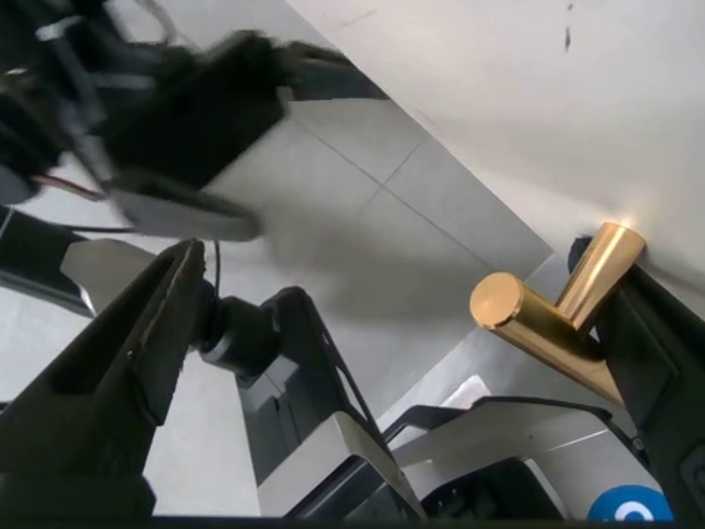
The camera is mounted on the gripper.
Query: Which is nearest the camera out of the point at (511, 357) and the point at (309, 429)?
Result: The point at (309, 429) is closer to the camera.
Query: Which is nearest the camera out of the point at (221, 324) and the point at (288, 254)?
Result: The point at (221, 324) is closer to the camera.
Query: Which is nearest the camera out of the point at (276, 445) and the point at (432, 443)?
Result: The point at (276, 445) is closer to the camera.
